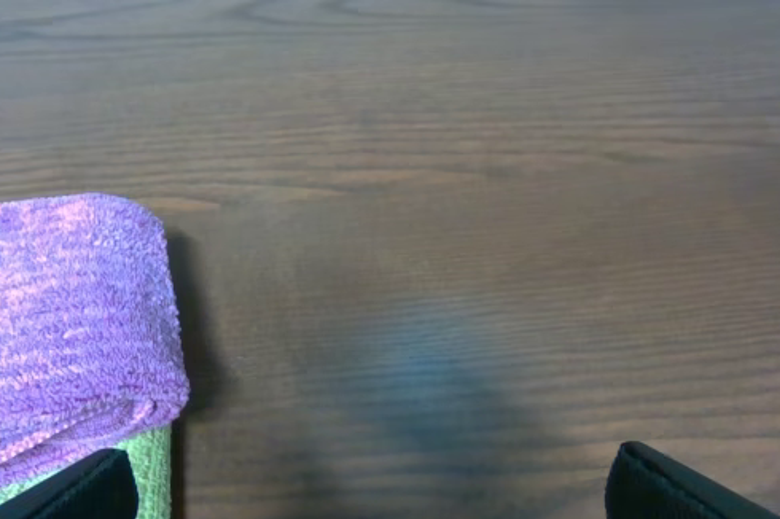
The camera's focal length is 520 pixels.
### Would a 12 centimetres advance of the TCP along its approach vector fall short of the purple cloth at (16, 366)?
no

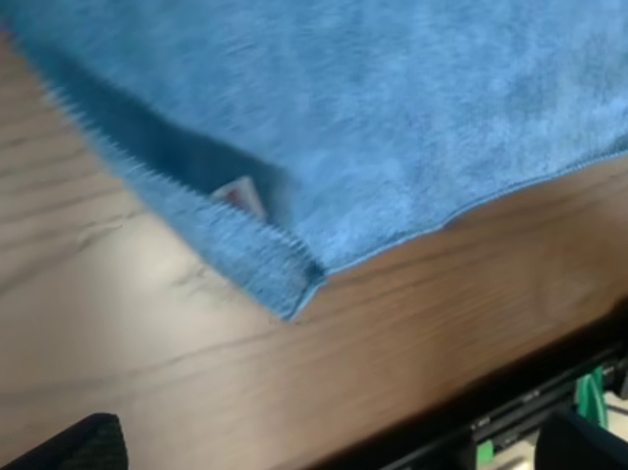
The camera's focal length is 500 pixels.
### Would a 7 centimetres advance of the TCP along its approach vector fall short of the cloth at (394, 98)?
yes

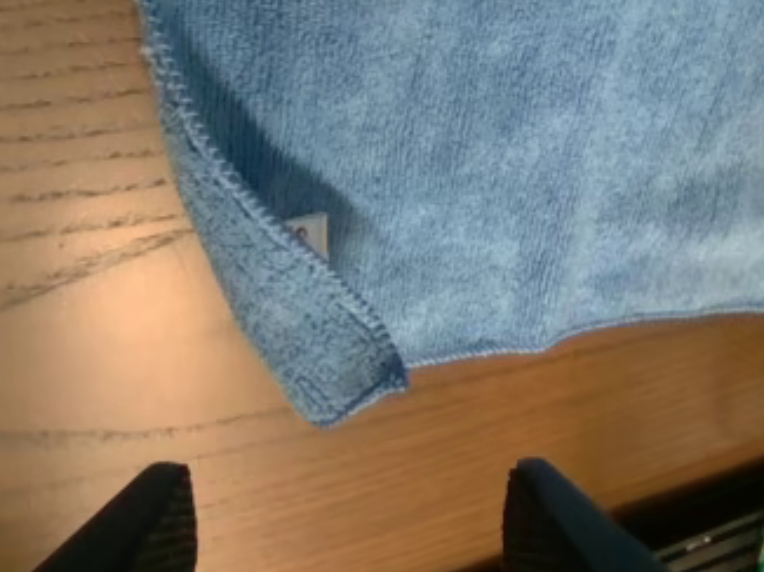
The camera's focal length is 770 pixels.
### Would a 30 centimetres advance of the TCP along its approach vector fall short of the cloth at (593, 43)?
no

